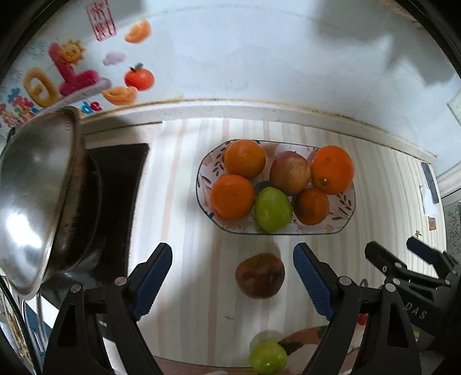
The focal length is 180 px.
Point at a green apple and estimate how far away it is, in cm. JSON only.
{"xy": [272, 209], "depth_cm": 22.5}
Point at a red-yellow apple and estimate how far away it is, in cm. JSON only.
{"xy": [289, 172], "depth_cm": 23.4}
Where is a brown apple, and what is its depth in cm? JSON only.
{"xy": [260, 275], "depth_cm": 19.6}
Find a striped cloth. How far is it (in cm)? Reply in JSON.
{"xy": [184, 231], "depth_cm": 27.0}
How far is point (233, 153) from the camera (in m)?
0.253
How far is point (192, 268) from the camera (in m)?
0.251
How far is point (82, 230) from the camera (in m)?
0.185
